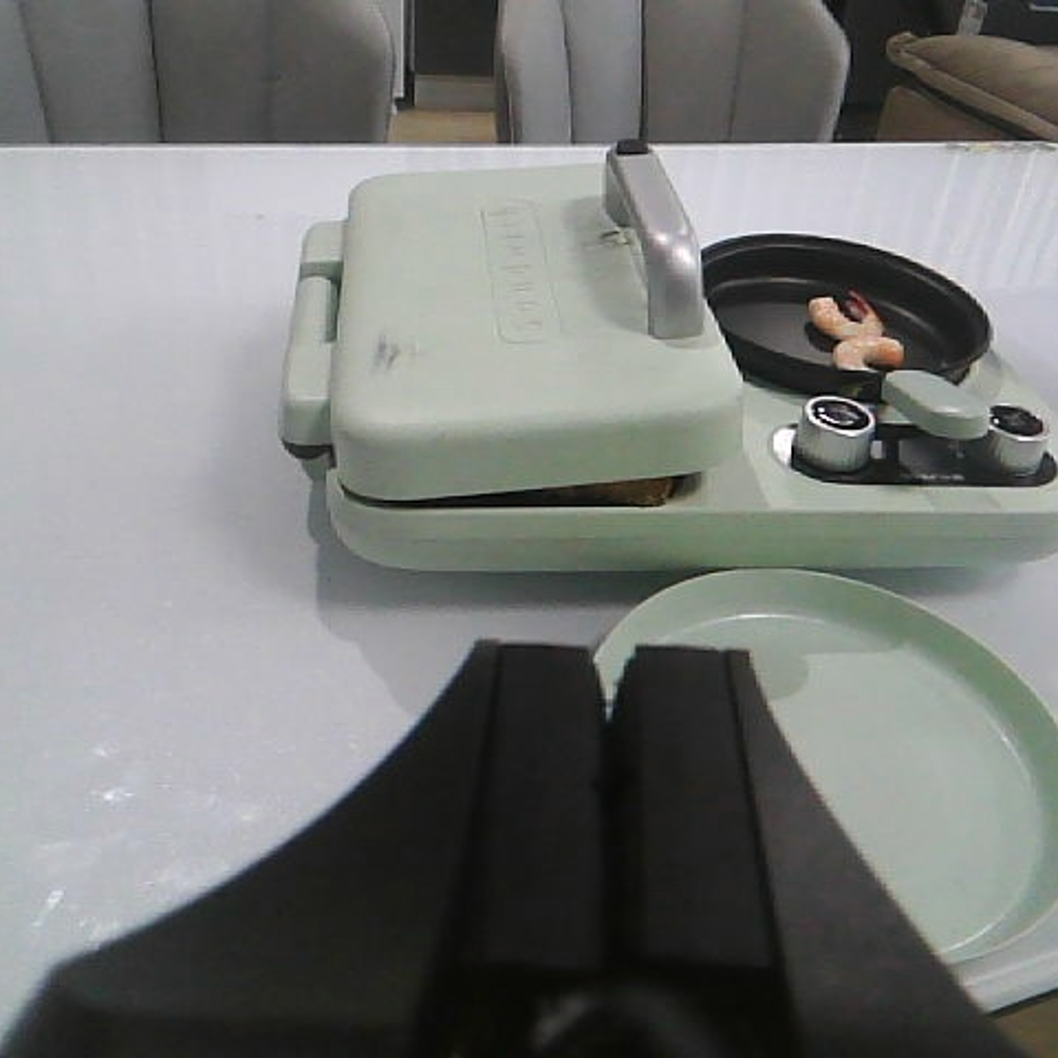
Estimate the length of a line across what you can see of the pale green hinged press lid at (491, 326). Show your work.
Physical size ~ 15.4 cm
Opposite edges: (332, 342), (705, 305)
Apparent size = sqrt((705 - 332)**2 + (342 - 305)**2) = 375 px
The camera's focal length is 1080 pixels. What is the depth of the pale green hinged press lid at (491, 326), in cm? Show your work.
Depth = focal length * physical size / apparent size = 1080 * 15.4 / 375 = 44.4 cm
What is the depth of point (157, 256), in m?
0.696
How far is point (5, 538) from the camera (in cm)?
46.2
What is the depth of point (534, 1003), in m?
0.070
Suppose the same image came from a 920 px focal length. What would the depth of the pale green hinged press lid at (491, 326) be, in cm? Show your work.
Depth = focal length * physical size / apparent size = 920 * 15.4 / 375 = 37.8 cm
